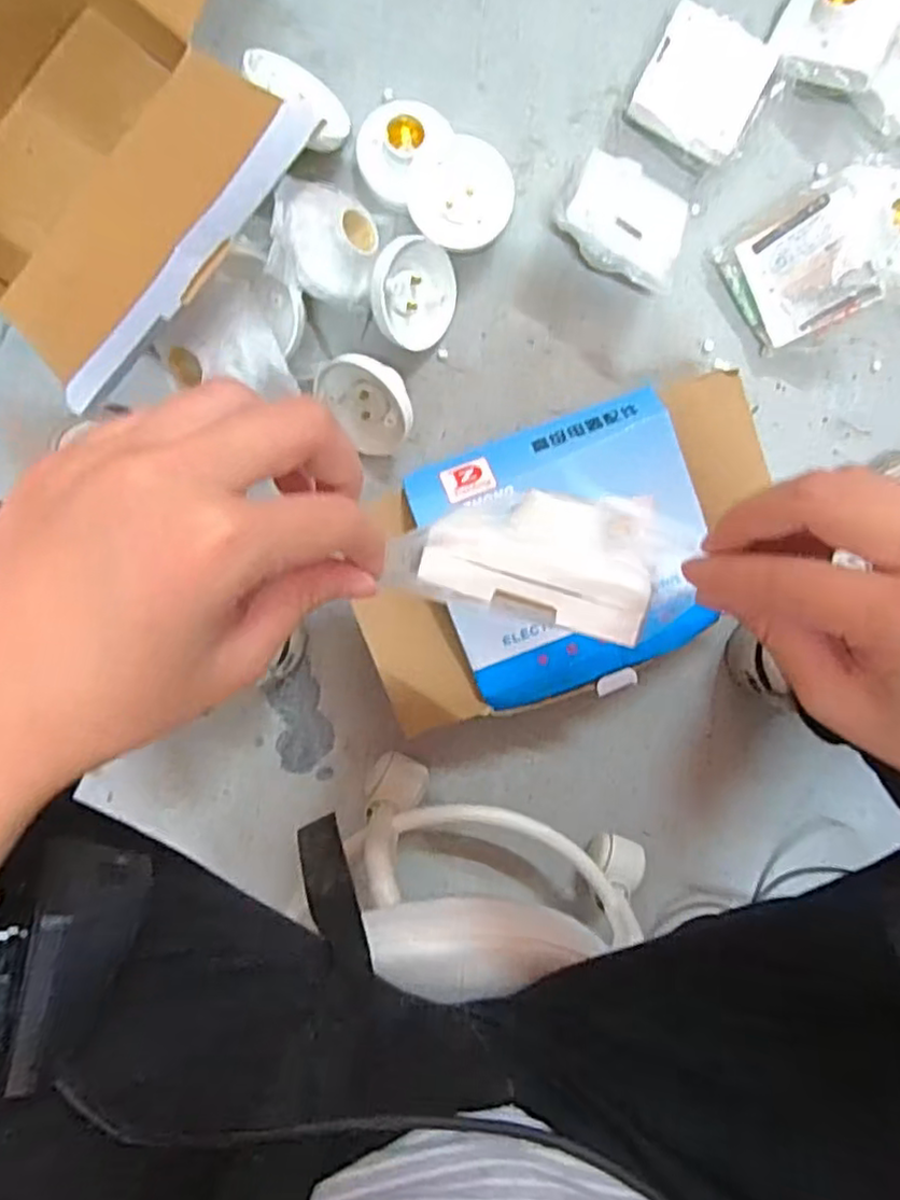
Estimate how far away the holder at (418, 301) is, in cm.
53.5
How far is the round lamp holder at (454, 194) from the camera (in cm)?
54.4
